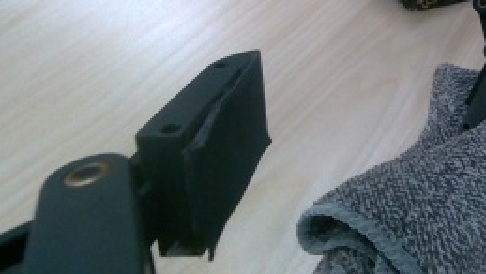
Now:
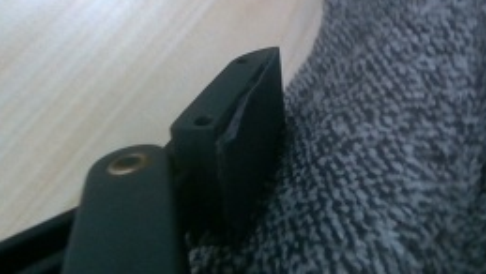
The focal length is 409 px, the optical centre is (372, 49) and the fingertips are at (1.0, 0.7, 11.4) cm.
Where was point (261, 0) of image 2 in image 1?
[370, 90]
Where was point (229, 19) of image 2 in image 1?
[347, 100]
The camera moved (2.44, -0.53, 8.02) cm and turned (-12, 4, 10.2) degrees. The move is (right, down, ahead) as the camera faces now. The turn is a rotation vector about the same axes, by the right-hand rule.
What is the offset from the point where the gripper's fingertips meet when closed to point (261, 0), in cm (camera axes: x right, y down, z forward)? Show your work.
Match in image 1: (370, 90)
Lens distortion: small
Corrected for the turn = (370, 90) rotated by (12, -4, -10.2) degrees = (341, 7)
Parallax in x = 341 - 261 = 80 px
Pixels from centre = 341 - 372 = -31 px
Depth = (focal length × move right - pixels from centre × move ahead) / parallax = (409 × 2.44 - (-31) × 8.02) / 80 = (997.96 - (-248.62)) / 80 = 1246.58 / 80 = 15.6 cm
Right of the camera = (x - centre x) × depth / focal length = (261 - 372) × 15.6 / 409 = -4.2 cm
Down from the camera = (y - centre y) × depth / focal length = (0 - 49) × 15.6 / 409 = -1.9 cm
From the fingertips = (right, down, depth) - fingertips = (-4.2, -1.9, 15.6) - (1.0, 0.7, 11.4) = (-5.2, -2.6, 4.2) cm
Is that point where the fingertips would close? no
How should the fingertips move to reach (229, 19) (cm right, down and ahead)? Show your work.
Match in image 1: (347, 100)
Lens distortion: small
Corrected for the turn = (347, 100) rotated by (12, -4, -10.2) degrees = (320, 21)
Parallax in x = 320 - 229 = 91 px
Pixels from centre = 320 - 372 = -52 px
Depth = (focal length × move right - pixels from centre × move ahead) / parallax = (409 × 2.44 - (-52) × 8.02) / 91 = (997.96 - (-417.04)) / 91 = 1415 / 91 = 15.5 cm
Right of the camera = (x - centre x) × depth / focal length = (229 - 372) × 15.5 / 409 = -5.4 cm
Down from the camera = (y - centre y) × depth / focal length = (19 - 49) × 15.5 / 409 = -1.1 cm
From the fingertips = (right, down, depth) - fingertips = (-5.4, -1.1, 15.5) - (1.0, 0.7, 11.4) = (-6.4, -1.8, 4.1) cm
Is that point where the fingertips would close? no
